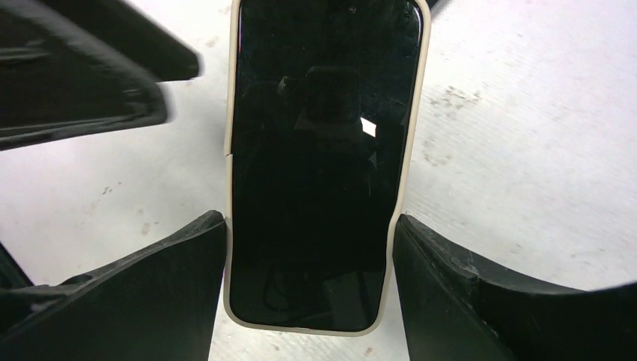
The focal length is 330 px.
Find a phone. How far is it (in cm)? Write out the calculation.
Position in the image: (316, 150)
Opposite edges: (227, 159), (407, 169)
Size in pixels = √((407 − 227)² + (169 − 159)²) = 180 px
Physical size ≈ 7.4 cm
Depth = focal length × physical size ÷ size in pixels = 330 × 7.4 ÷ 180 = 13.6 cm
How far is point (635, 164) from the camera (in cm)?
22.2
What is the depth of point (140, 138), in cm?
31.6
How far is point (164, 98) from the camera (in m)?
0.104
